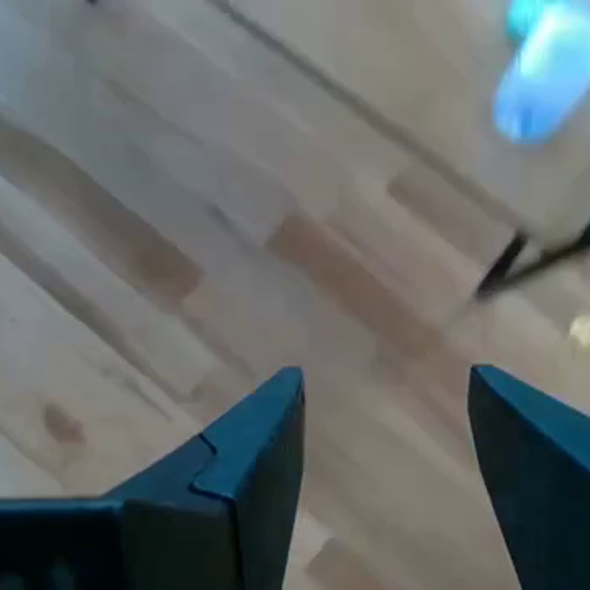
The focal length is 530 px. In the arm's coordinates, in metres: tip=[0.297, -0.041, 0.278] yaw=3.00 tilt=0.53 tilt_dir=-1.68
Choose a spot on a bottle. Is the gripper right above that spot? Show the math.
Bottle: pixel (558, 66)
Where the gripper would land: (365, 387)
Error right in the picture ≈ 0.072 m
Error up in the picture ≈ 0.124 m
Picture right, in the arm's axes = (cos(yaw), sin(yaw)) = (cos(3.00), sin(3.00)) = (-0.990, 0.141)
Picture up, in the arm's axes = (-sin(yaw), cos(yaw)) = (-0.141, -0.990)
Move = error right · picture right + error up · picture up = 0.072 · (-0.990, 0.141) + 0.124 · (-0.141, -0.990) = (-0.089, -0.113) m
New position = tip + move = (0.297, -0.041) + (-0.089, -0.113) = (0.208, -0.154) m
Distance to move = √((-0.089)² + (-0.113)²) = 0.144 m
Lined up (within 0.02 m)? 0.144 ≥ 0.02, so no
